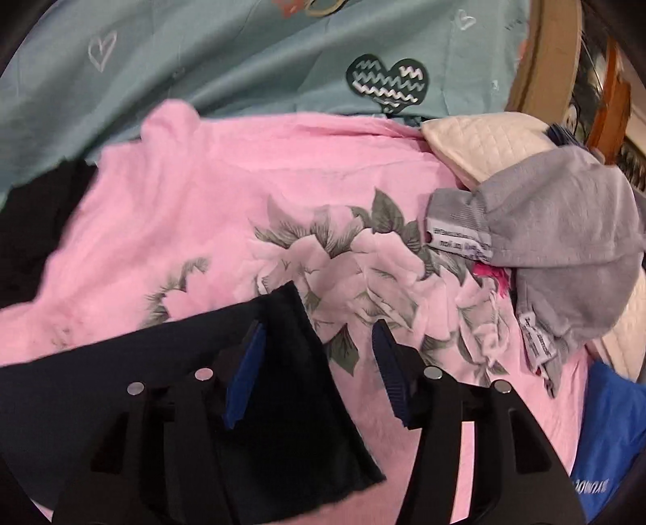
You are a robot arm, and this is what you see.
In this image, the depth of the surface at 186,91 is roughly 216 millimeters.
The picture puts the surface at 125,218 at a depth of 147 millimeters.
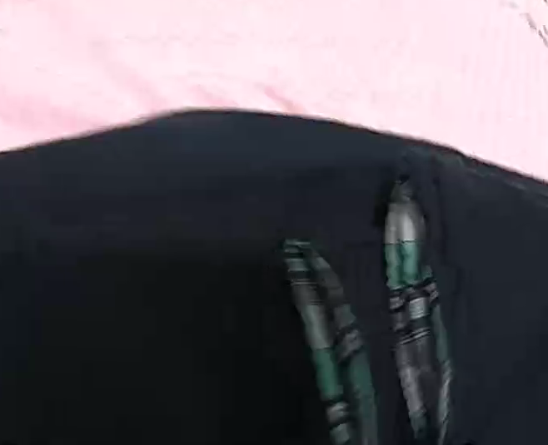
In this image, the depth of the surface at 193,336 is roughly 127 millimeters.
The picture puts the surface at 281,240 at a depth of 144 millimeters.
